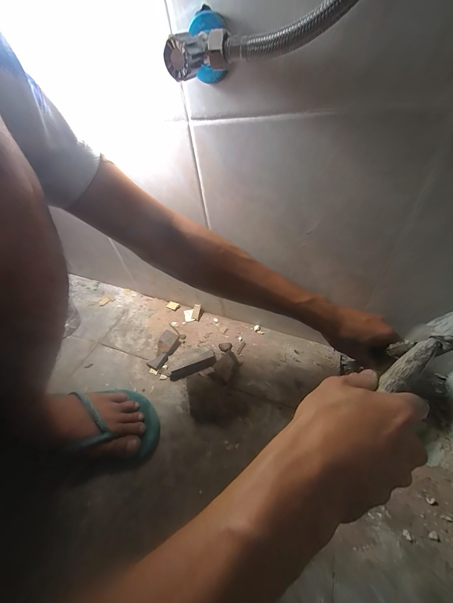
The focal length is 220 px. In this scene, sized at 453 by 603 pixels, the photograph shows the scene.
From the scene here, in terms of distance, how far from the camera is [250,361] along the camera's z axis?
444 mm

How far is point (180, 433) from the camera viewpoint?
1.194 ft

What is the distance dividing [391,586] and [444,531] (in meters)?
0.09

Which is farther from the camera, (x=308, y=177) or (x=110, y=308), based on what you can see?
(x=110, y=308)

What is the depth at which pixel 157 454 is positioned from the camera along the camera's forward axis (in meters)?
0.35

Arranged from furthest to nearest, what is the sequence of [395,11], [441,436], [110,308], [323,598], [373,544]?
[110,308], [441,436], [373,544], [323,598], [395,11]

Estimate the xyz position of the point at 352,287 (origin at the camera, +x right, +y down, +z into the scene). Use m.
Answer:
(0.184, -0.020, 0.329)

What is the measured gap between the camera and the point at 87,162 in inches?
8.07

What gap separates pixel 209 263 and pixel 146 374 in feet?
0.94

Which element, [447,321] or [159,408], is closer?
[447,321]

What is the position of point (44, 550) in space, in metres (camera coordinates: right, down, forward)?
(-0.246, 0.337, 0.304)

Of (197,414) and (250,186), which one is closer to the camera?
(250,186)

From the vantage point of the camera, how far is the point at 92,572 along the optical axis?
0.990 feet

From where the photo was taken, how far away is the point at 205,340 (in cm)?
48.7

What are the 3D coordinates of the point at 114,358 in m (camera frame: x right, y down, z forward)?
(-0.238, 0.122, 0.480)

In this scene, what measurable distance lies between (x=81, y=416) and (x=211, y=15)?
0.51 m

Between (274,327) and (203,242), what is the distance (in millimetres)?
277

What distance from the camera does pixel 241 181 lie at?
291mm

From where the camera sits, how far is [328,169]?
24.9cm

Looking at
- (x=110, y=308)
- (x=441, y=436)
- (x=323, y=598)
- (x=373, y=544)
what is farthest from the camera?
(x=110, y=308)

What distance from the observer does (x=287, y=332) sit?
475 mm

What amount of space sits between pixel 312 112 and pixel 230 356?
36.6 centimetres

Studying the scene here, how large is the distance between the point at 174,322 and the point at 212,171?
33.2 centimetres
